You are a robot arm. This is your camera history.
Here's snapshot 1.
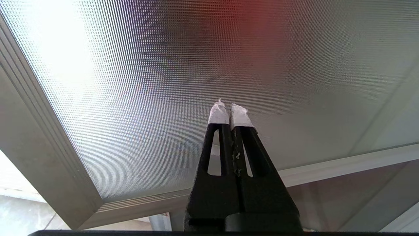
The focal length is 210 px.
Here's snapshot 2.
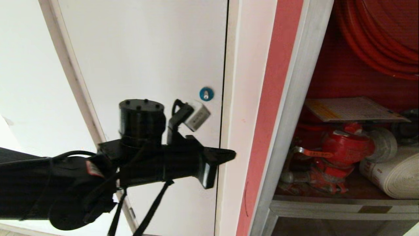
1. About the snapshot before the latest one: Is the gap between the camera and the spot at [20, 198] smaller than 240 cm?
Yes
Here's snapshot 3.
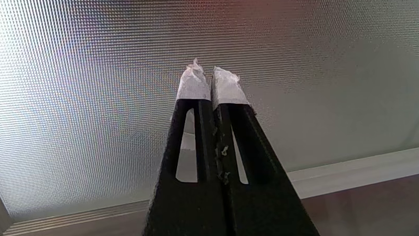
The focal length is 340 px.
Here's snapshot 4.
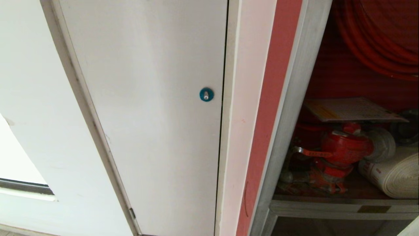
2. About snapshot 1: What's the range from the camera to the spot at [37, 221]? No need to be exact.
Depth: 108 cm.
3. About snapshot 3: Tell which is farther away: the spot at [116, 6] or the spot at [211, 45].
The farther one is the spot at [211, 45].
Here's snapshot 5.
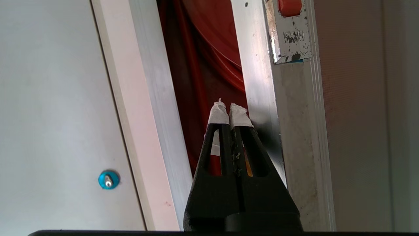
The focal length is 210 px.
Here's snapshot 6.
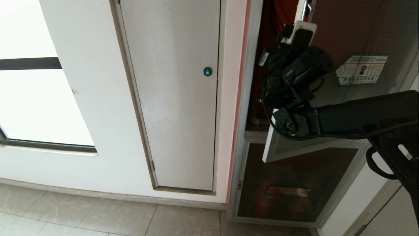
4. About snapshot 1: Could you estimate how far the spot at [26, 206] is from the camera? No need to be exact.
113 cm, roughly.
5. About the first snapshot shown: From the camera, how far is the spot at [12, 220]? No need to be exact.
Around 108 cm.
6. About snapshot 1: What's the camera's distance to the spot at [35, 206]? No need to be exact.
Estimated at 113 cm.
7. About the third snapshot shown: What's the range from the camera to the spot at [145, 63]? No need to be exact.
That's 36 cm.
